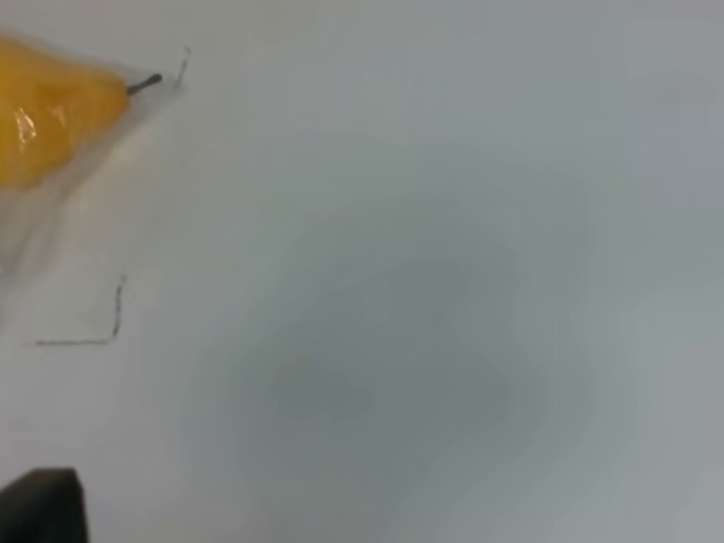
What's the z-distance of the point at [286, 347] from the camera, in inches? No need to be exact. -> about 18 in
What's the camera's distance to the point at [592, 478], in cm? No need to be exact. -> about 42 cm
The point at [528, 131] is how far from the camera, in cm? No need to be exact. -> about 56 cm
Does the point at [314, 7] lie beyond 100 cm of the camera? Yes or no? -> no
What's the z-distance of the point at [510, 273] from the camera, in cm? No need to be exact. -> about 49 cm
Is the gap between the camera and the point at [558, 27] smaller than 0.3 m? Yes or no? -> no
